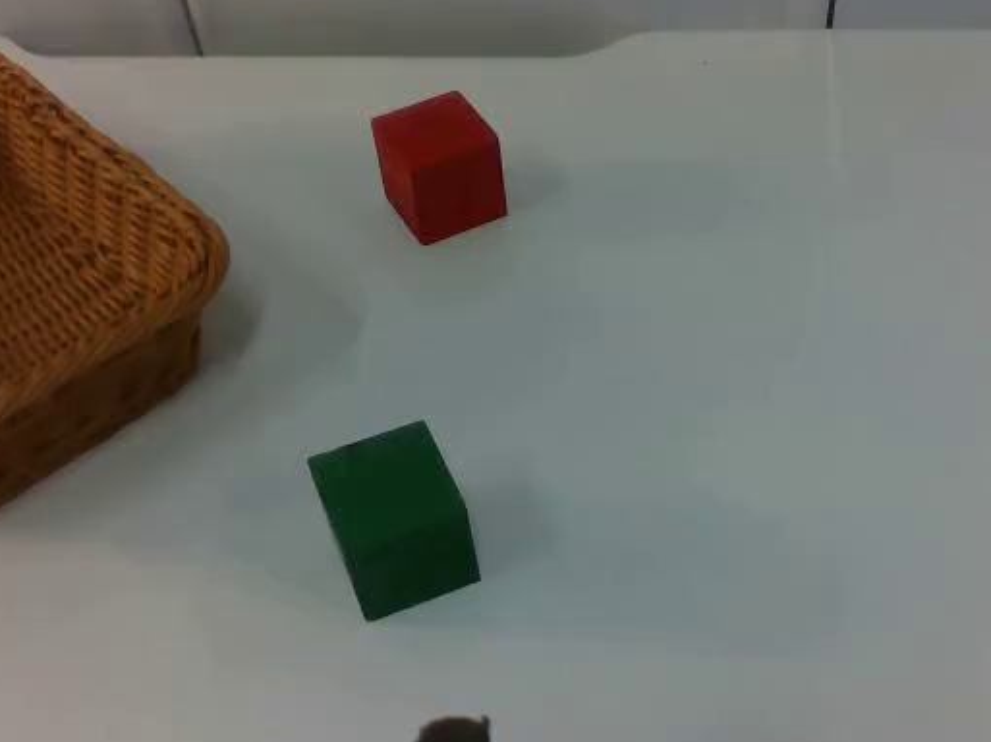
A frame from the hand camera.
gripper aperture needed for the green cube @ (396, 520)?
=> 1.9 inches
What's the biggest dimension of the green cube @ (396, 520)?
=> 2.7 inches
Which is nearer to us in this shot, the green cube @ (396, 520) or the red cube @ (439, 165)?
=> The green cube
